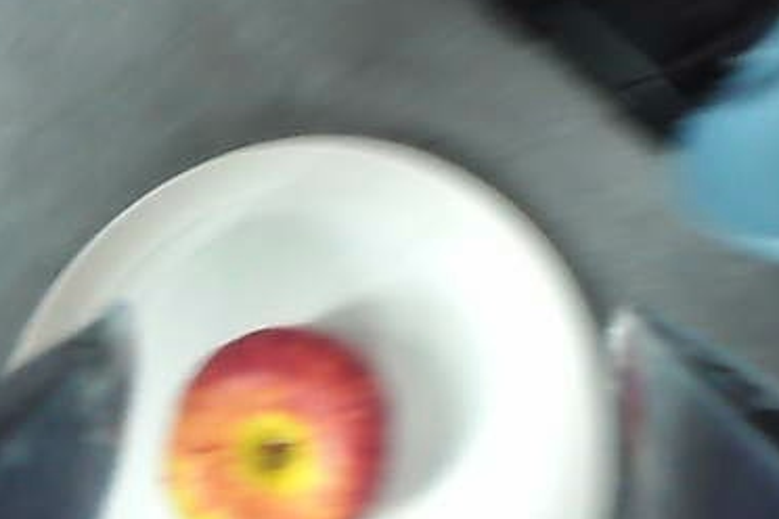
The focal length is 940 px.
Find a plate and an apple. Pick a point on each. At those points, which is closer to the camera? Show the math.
Plate: pixel (365, 239), depth: about 33.4 cm
Apple: pixel (275, 446), depth: about 26.3 cm
Depths: 26.3 < 33.4
Answer: apple
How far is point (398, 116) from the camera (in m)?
0.36
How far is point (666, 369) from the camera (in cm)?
11.2
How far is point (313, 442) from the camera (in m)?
0.26
